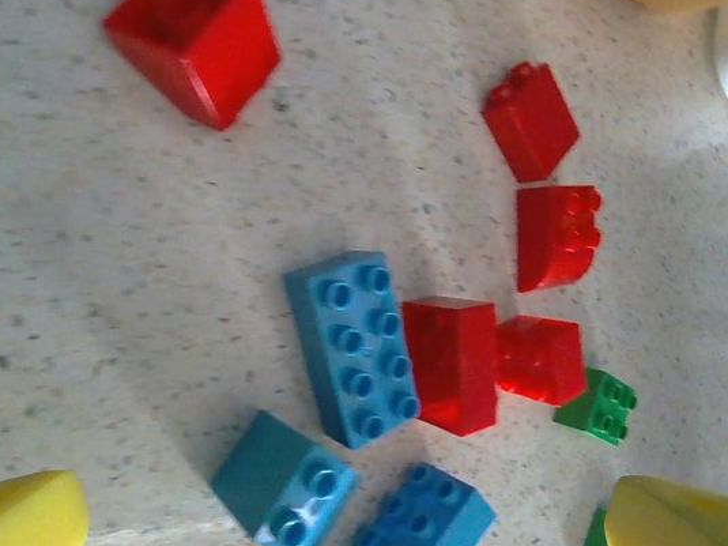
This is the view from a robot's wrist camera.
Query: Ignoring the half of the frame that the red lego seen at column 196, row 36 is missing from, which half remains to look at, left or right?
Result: left
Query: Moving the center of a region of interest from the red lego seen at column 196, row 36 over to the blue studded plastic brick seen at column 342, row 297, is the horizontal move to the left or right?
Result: right
